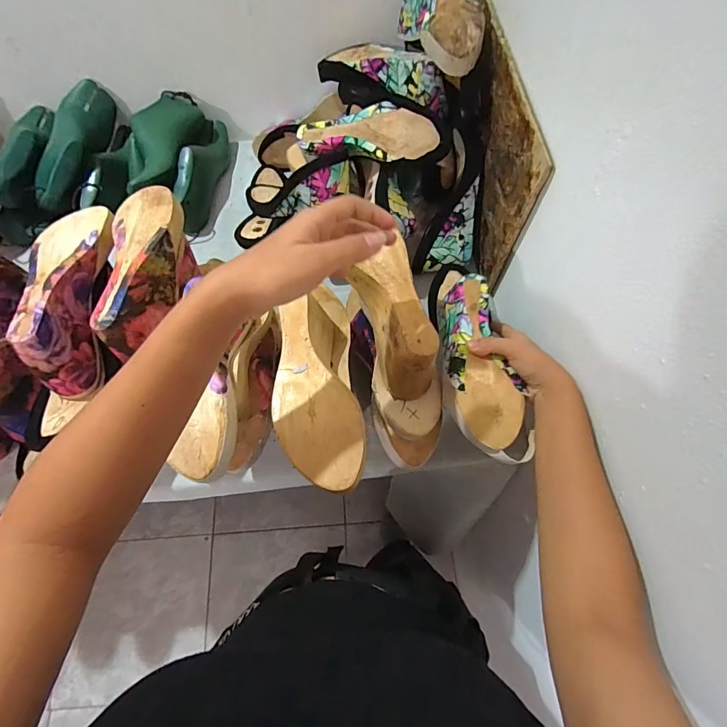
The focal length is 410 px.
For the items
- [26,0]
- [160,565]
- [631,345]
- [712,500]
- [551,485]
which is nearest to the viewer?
[712,500]

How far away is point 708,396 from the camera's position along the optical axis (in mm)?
271

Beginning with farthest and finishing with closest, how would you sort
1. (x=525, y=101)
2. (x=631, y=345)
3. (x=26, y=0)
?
(x=26, y=0)
(x=525, y=101)
(x=631, y=345)

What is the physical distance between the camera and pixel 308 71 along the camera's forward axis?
30.08 inches

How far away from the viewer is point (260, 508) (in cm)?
128.4

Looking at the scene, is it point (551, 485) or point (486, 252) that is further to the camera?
point (486, 252)

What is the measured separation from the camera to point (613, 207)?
0.354 m

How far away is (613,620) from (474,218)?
545 mm

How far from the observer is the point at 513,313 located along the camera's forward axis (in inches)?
23.86

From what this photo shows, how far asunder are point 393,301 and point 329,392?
118 millimetres

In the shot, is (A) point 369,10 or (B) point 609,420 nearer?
(B) point 609,420

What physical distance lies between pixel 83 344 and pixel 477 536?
88.2 centimetres

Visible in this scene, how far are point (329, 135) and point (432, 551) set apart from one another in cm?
88.8

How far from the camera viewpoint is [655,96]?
0.298 metres

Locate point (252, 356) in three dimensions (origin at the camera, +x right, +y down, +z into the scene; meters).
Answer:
(-0.142, -0.009, 0.521)

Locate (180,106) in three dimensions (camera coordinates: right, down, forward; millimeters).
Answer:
(-335, -471, 744)

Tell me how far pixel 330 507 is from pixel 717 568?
1.104 m

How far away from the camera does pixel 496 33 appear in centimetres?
53.9

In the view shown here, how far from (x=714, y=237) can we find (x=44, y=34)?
976 millimetres

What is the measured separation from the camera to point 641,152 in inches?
12.43

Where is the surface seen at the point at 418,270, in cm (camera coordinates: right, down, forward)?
(9.0, -15.1, 66.1)

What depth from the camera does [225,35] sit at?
0.689 m

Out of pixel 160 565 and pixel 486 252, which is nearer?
pixel 486 252
